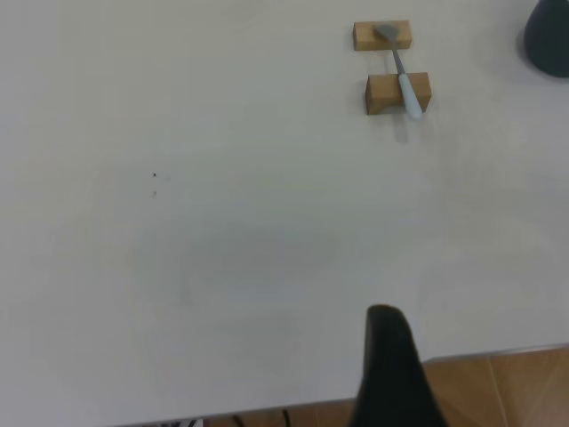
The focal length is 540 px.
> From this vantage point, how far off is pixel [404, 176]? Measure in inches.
Around 21.4 in.
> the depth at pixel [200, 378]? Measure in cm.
Around 45.9 cm.
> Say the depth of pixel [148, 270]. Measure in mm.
Around 502 mm.
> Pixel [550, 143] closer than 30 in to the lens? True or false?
True.
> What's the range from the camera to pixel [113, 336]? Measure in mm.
Around 475 mm.
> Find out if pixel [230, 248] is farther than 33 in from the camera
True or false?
False.
